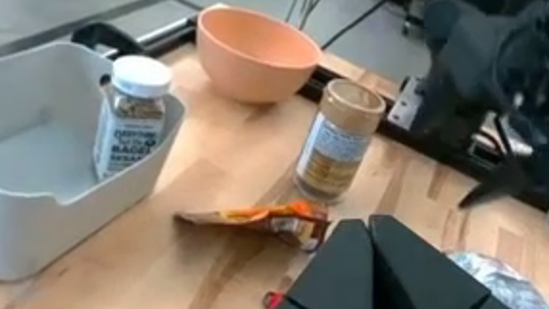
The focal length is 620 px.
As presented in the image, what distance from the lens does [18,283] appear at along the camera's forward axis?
0.428 m

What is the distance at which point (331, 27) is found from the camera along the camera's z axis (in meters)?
3.328

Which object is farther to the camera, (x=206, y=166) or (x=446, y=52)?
(x=206, y=166)

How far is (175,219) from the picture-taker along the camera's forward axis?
1.735 ft

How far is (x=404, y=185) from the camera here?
696mm

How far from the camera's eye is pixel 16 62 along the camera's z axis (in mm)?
510

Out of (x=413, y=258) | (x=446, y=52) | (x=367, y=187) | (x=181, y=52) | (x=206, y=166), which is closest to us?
(x=413, y=258)

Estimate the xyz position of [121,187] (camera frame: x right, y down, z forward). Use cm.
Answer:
(-11.5, 2.4, 48.1)

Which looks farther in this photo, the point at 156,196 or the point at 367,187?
the point at 367,187

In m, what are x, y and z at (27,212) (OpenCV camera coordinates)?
(-0.151, 0.035, 0.391)

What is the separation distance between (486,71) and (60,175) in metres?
0.349

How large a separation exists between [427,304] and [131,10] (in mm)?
3093

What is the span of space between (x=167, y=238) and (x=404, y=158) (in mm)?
348

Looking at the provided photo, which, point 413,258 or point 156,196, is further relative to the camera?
point 156,196

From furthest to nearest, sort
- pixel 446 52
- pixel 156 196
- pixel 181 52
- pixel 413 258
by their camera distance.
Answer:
pixel 181 52 > pixel 156 196 > pixel 446 52 > pixel 413 258

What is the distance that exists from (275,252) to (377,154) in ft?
0.825

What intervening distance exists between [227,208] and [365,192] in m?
0.166

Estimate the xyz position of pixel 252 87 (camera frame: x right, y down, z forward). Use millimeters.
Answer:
(-24, -76, 700)

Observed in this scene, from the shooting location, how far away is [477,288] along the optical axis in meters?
0.076

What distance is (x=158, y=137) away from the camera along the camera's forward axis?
51.1cm

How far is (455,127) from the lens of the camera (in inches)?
29.88

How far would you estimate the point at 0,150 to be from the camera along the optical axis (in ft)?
1.718

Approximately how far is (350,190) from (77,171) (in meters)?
0.272
